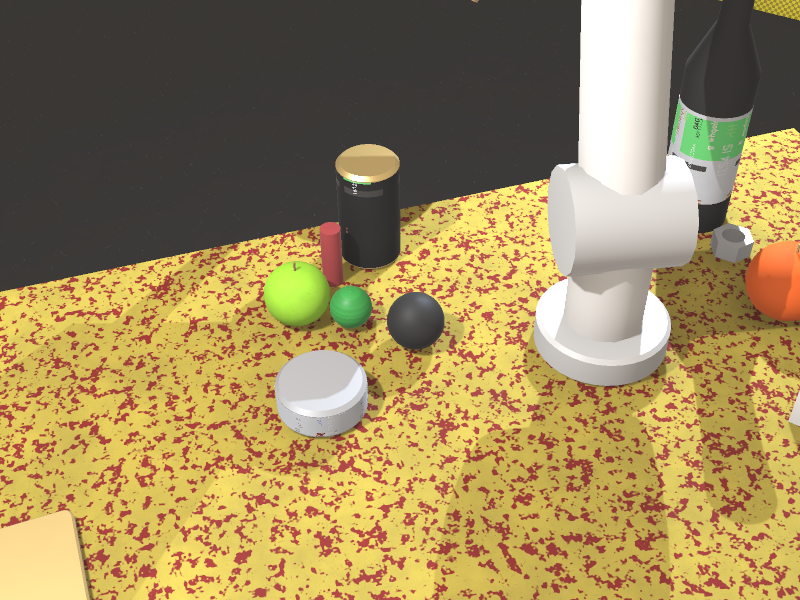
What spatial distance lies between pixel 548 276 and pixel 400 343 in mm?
199

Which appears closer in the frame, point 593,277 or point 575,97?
point 593,277

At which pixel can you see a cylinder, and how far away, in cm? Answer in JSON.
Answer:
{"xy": [331, 253], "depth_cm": 108.4}

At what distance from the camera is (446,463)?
36.92 inches

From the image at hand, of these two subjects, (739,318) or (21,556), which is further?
(739,318)

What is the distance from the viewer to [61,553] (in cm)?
85.7

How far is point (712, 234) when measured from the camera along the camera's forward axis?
1154 millimetres

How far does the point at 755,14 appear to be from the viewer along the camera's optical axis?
353.3 cm

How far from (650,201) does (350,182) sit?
0.311 m

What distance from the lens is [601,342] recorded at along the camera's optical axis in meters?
1.000

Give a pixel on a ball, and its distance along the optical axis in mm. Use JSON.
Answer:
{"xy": [351, 306], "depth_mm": 1039}

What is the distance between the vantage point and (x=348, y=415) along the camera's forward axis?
95.0cm

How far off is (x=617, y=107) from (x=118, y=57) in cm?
277.3

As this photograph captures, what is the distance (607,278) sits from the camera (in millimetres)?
948

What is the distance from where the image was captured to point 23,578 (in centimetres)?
83.9

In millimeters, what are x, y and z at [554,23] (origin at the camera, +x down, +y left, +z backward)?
(-918, -513, -3498)

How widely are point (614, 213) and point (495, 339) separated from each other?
213mm

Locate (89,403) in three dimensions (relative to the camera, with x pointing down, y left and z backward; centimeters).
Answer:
(9.8, 29.3, -99.5)

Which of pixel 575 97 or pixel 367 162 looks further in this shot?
pixel 575 97
